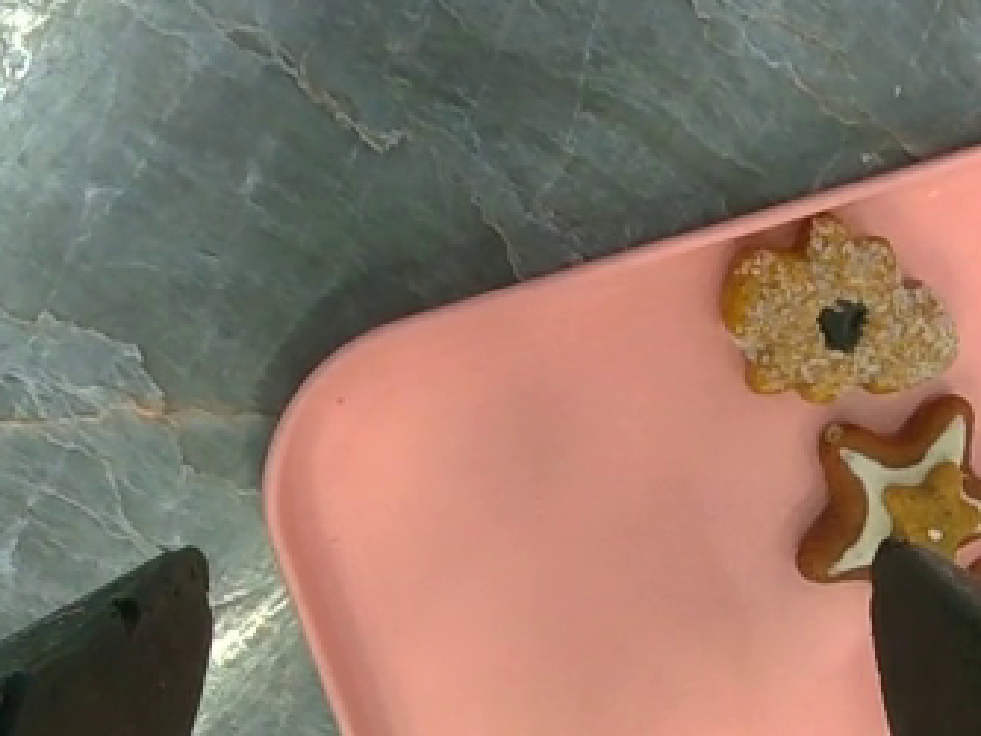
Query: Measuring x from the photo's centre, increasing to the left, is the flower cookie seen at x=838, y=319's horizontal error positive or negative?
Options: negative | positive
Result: negative
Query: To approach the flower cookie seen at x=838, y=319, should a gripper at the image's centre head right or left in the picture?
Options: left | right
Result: right
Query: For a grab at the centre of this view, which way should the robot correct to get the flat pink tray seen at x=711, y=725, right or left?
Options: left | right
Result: right
